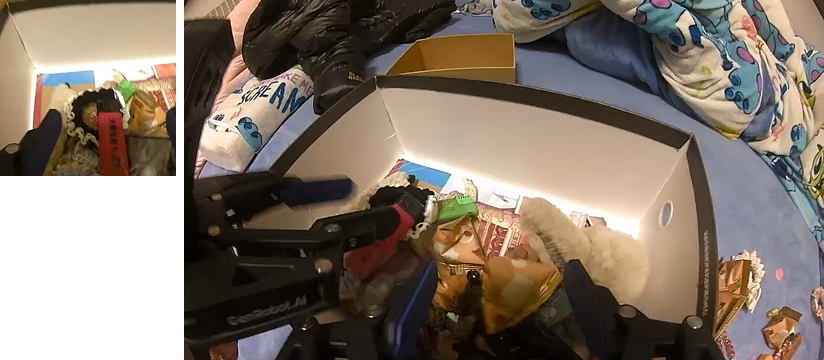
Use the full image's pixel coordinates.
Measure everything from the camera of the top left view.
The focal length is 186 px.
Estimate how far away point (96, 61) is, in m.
0.25
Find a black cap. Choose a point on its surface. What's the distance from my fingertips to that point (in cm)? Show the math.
Where the fingertips would meet: pixel (114, 110), depth ≈ 13.1 cm
Black cap: pixel (109, 105), depth ≈ 17.7 cm
Ahead = object depth - fingertip depth = 17.7 - 13.1 = 4.6 cm
Right of the fingertips ≈ -0.4 cm
Down from the fingertips ≈ 0.7 cm
Total distance = √(ahead² + right² + down²) = √(4.6² + (-0.4)² + 0.7²) = 4.7 cm
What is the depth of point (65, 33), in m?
0.21
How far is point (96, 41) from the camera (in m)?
0.22
